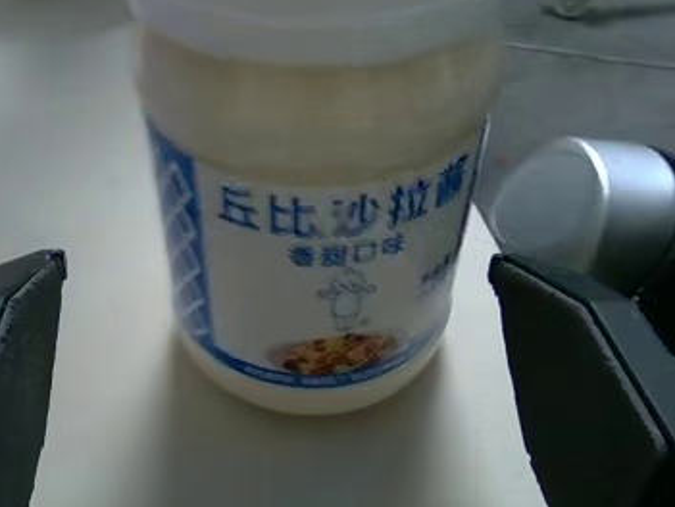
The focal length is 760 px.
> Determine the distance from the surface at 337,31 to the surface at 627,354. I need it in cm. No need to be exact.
The distance is about 5 cm.
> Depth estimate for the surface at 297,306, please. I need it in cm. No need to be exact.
I'd say 14 cm.
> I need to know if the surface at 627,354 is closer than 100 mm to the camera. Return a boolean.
True
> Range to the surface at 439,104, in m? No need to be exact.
Close to 0.11 m.
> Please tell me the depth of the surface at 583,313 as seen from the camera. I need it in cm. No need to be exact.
The depth is 9 cm.
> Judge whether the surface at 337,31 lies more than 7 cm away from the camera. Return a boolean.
True
